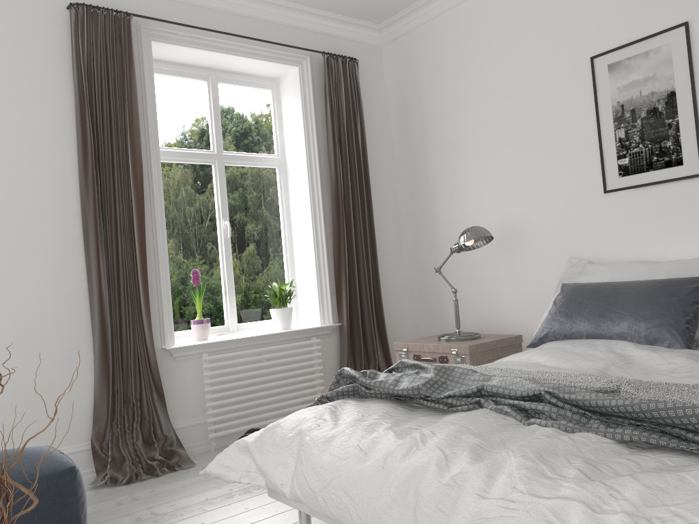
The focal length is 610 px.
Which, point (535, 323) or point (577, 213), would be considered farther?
point (535, 323)

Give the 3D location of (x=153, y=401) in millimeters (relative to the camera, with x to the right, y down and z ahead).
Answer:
(-1134, 810, 3511)

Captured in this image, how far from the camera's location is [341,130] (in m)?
4.55

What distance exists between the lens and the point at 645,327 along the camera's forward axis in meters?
2.72

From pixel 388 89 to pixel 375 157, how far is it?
0.60m

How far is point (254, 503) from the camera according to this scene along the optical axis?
2.80 m

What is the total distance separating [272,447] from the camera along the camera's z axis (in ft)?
7.02

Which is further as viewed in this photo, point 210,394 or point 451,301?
point 451,301

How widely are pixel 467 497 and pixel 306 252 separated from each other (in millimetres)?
3233

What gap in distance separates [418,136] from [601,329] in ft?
7.73

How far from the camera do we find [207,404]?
12.2ft

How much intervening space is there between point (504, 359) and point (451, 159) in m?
1.89

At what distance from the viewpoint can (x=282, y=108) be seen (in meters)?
4.72

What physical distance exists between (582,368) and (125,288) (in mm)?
2493

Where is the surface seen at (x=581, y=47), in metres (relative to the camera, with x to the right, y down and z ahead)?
(1.39, -1.29, 3.63)

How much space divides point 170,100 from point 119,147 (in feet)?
2.68

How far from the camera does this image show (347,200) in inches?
178

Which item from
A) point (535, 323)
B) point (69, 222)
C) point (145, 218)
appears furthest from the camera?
point (535, 323)

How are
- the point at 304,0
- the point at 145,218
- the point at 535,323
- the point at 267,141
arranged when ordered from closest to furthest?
the point at 145,218, the point at 535,323, the point at 304,0, the point at 267,141

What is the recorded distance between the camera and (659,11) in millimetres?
3258

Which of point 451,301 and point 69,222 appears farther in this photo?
point 451,301

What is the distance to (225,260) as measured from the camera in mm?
4348

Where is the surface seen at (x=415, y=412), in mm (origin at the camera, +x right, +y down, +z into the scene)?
(234, 534, 2149)
